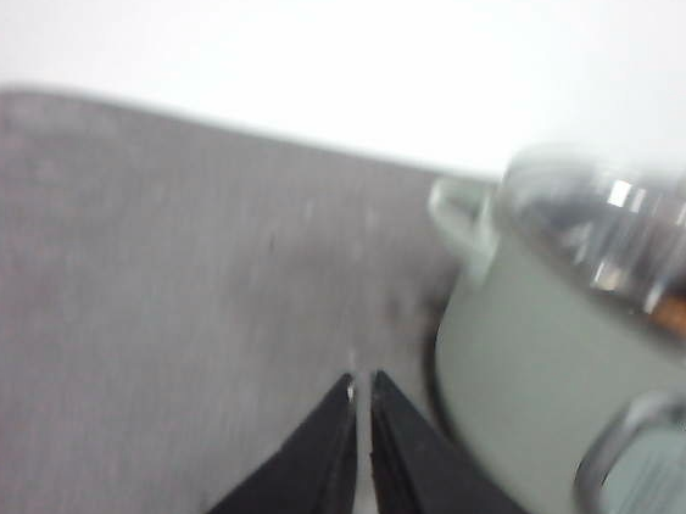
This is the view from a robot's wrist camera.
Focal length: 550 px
Input: Please report the distance between the lens and point (602, 112).
Output: 73 centimetres
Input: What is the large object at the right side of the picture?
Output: It is a rounded cooking pot with a side handle and a transparent lid.
Input: How far away does the lidded steamer at pixel (539, 367) sit from the point where this was shot?
Output: 25 centimetres
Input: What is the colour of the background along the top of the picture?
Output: White
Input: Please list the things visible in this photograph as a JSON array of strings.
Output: ["pale green pot with a transparent lid", "grey surface", "dark gripper fingers", "white background"]
